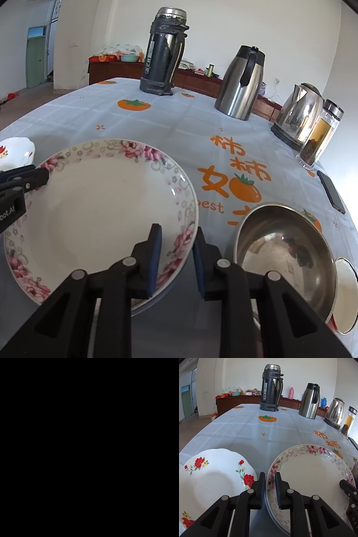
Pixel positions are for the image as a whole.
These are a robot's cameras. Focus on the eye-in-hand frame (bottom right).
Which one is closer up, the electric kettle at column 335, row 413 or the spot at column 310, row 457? The spot at column 310, row 457.
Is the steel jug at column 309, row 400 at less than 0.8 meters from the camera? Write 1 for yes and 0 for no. 1
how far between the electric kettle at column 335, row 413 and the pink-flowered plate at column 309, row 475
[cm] Around 61.2 centimeters.
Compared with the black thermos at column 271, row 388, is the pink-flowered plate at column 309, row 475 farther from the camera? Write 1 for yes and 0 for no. 0
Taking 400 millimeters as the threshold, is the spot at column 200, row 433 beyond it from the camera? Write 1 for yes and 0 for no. 0
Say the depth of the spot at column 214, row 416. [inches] Around 90.6 inches.
